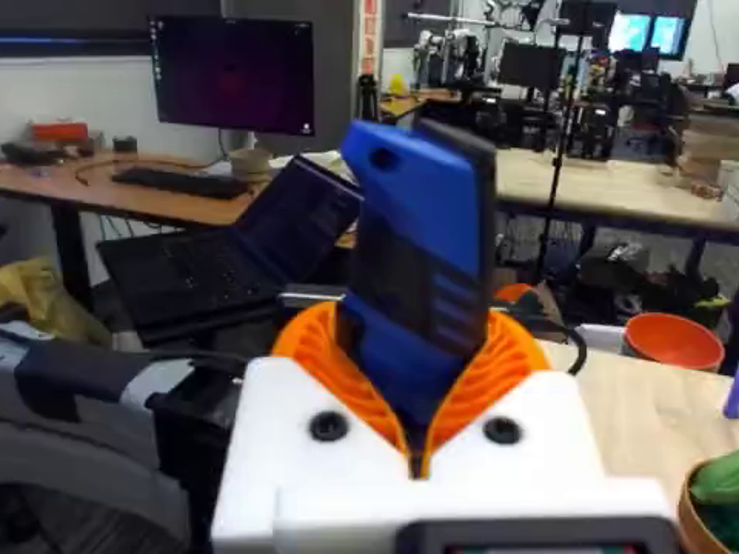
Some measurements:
Given point x=370, y=82 and point x=690, y=431, return the one closer to the camera.
Point x=690, y=431
Point x=34, y=431: less than 0.6 m from camera?
Yes
Depth estimate for point x=208, y=151, please.
2.8 m
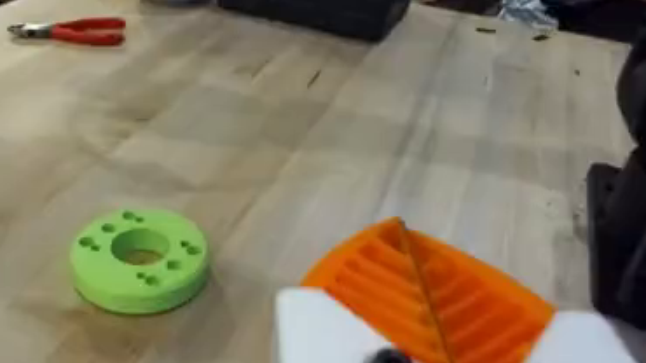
Given point x=175, y=42 and point x=37, y=98, return the one closer to the camera.
Point x=37, y=98
Point x=233, y=330: less than 0.71 m from camera?
Yes
Depth estimate for point x=304, y=68, please.
0.7 m
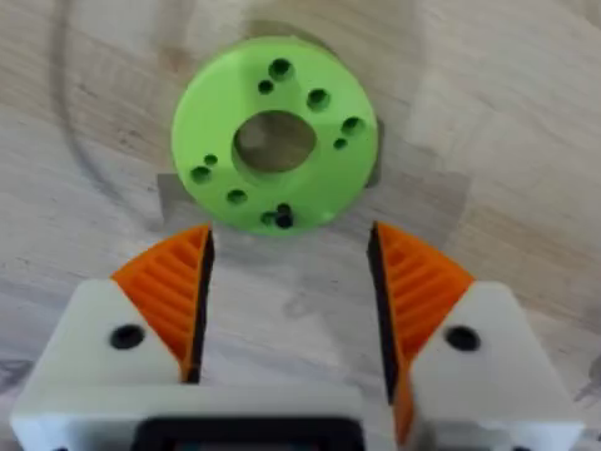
Given point x=356, y=311 and point x=108, y=197, return the one closer to the camera.
Point x=108, y=197
Point x=251, y=345: less than 0.5 m from camera?
Yes
Depth estimate for point x=338, y=202, please.
0.2 m
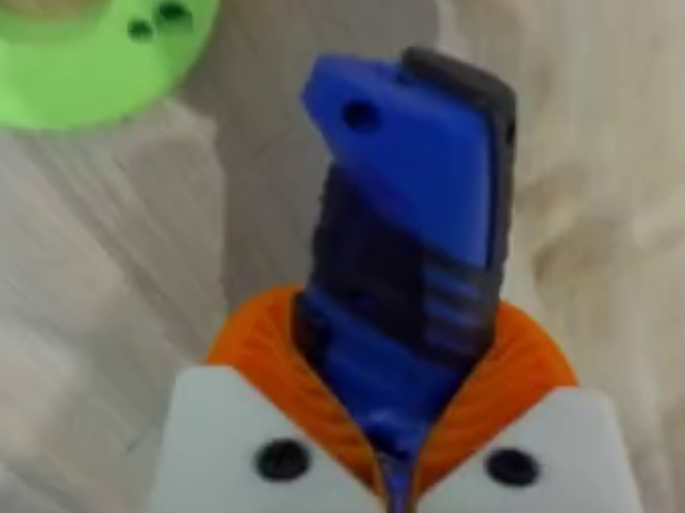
Point x=673, y=112: less than 0.19 m from camera?
No
Depth estimate for point x=39, y=388, please.
0.3 m
